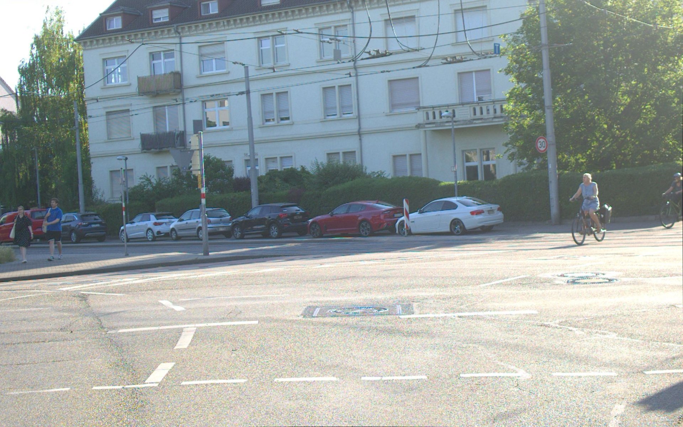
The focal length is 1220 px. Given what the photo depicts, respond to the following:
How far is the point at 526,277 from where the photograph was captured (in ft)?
57.5

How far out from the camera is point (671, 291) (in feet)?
50.0

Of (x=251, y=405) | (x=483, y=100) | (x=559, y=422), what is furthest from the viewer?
(x=483, y=100)

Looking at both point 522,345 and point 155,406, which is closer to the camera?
point 155,406

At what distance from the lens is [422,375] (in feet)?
31.3

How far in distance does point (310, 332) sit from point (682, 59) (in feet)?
131

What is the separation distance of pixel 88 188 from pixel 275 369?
68.1 m

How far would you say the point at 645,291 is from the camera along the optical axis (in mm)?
15333

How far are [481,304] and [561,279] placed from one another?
10.2 feet

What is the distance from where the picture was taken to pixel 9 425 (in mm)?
8208

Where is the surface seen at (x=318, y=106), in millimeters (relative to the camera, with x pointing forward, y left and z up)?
(73520, 1273, 6132)

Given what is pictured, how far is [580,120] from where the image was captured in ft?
158

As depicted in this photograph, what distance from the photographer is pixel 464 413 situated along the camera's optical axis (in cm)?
805

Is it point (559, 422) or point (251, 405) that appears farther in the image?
point (251, 405)

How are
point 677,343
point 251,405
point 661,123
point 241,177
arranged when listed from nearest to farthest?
point 251,405 < point 677,343 < point 661,123 < point 241,177

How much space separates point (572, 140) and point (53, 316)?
35863 mm

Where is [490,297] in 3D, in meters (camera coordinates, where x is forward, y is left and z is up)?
(15.29, -1.89, -1.10)

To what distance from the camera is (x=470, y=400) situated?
27.8 ft

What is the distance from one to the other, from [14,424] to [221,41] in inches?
2751

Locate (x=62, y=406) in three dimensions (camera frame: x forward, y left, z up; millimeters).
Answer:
(8750, 1986, -1403)

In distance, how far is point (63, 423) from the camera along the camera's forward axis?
26.5 ft

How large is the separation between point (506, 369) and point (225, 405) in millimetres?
2462

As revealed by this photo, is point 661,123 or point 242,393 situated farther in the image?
point 661,123
